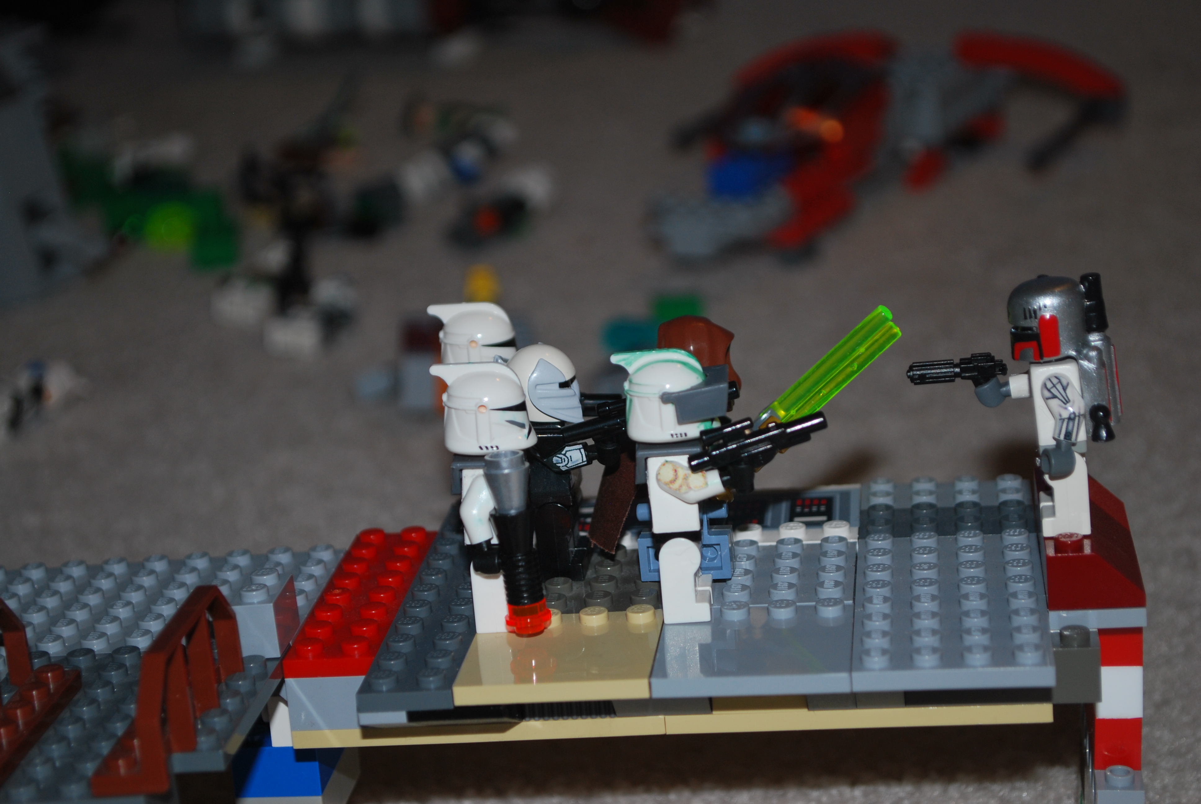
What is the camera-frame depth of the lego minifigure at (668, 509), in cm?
46.0
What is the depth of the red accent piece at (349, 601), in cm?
49.1
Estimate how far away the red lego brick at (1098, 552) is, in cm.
47.4
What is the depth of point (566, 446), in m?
0.477
